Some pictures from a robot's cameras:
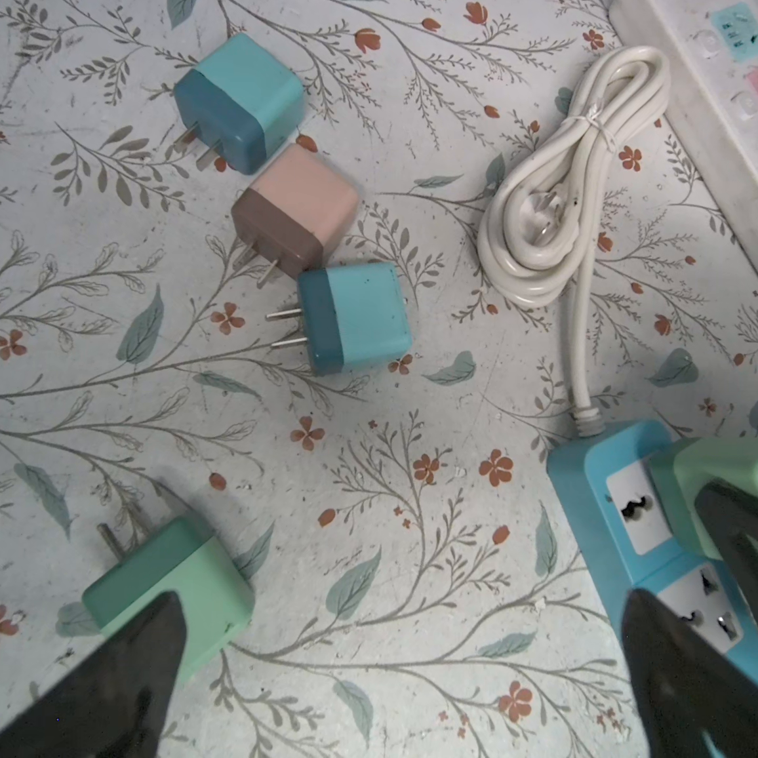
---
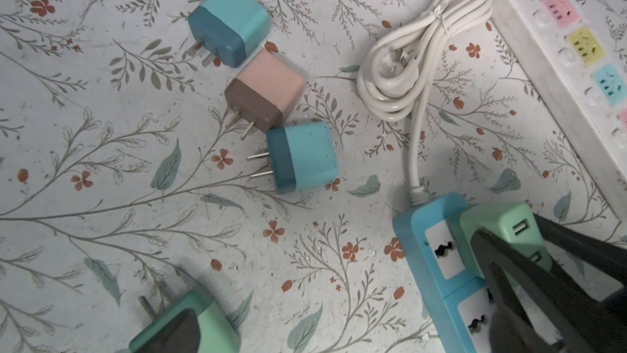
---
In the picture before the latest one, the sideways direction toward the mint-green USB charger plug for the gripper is left.
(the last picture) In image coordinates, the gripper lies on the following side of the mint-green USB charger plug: left.
